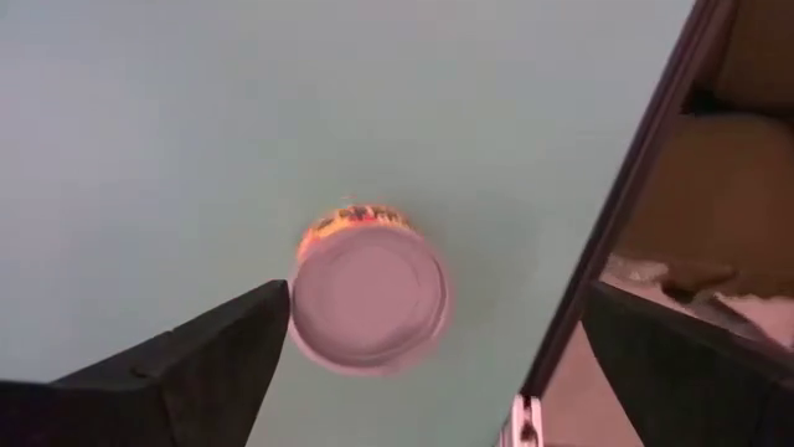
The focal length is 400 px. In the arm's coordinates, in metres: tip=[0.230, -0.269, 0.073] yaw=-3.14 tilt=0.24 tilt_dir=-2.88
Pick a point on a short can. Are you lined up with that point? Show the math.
Short can: at (370, 302)
Spot straight below the gripper: (399, 243)
Error right in the picture ~ -0.012 m
Error up in the picture ~ -0.023 m
Picture right, in the arm's axes = (cos(yaw), sin(yaw)) = (cos(-3.14), sin(-3.14)) = (-1.000, -0.002)
Picture up, in the arm's axes = (-sin(yaw), cos(yaw)) = (0.002, -1.000)
Move = error right * picture right + error up * picture up = -0.012 * (-1.000, -0.002) + (-0.023) * (0.002, -1.000) = (0.012, 0.023) m
New position = tip + move = (0.230, -0.269) + (0.012, 0.023) = (0.242, -0.246) m
Distance to move = sqrt(0.012**2 + 0.023**2) = 0.026 m
Lined up (within 0.02 m)? 0.026 >= 0.02, so no
